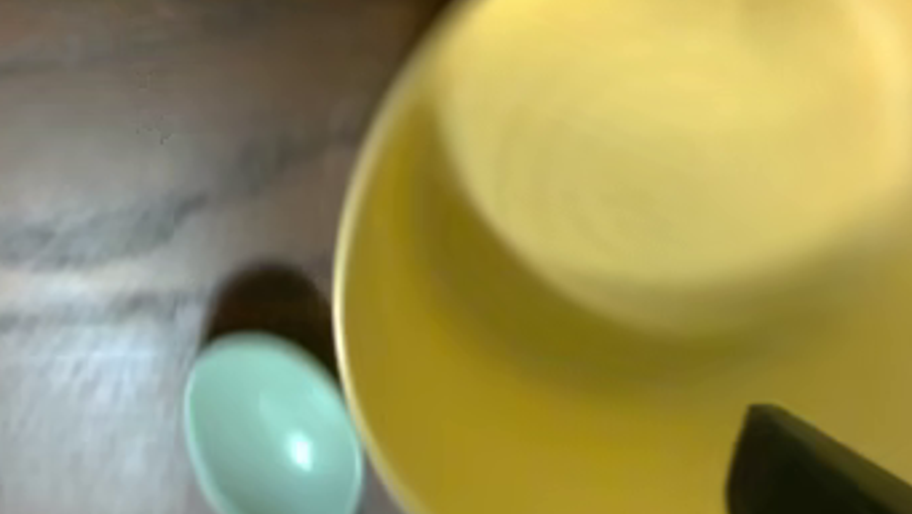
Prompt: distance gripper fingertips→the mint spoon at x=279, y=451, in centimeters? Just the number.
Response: 7.7

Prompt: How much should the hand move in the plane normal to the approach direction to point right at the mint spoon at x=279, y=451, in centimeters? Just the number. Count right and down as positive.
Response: -1.1, 5.1

